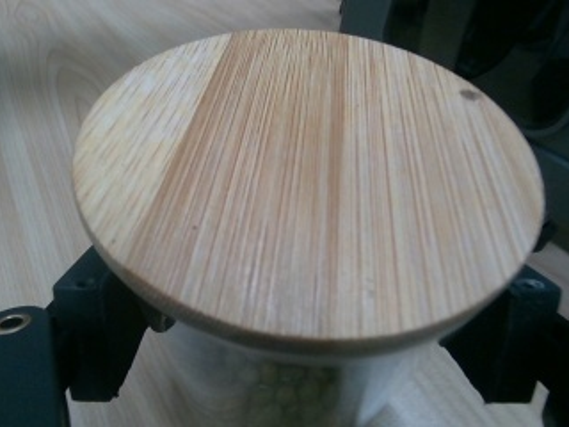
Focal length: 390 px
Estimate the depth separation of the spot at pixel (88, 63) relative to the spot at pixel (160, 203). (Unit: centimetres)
20.2
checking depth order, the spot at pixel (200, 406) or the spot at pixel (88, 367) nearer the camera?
spot at pixel (88, 367)
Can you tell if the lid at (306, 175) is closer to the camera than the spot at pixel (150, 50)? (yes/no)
yes
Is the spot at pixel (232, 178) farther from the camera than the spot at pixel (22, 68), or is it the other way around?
spot at pixel (22, 68)
